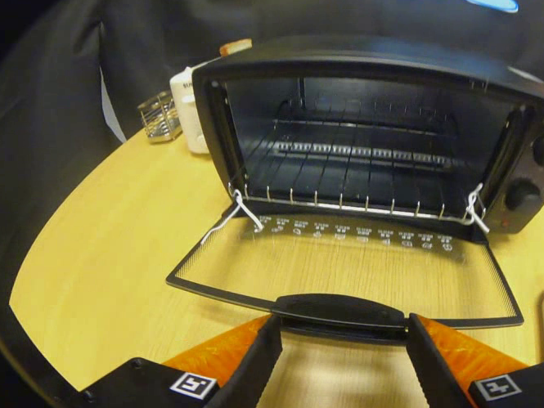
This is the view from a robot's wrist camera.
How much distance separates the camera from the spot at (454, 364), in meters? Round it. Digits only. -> 0.07
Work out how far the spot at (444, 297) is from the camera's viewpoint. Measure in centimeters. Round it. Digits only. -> 18
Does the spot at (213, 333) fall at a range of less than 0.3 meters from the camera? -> yes
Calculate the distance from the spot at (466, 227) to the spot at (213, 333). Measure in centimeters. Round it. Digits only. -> 26
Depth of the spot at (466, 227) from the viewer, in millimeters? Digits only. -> 194
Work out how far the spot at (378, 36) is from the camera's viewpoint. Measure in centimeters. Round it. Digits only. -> 47
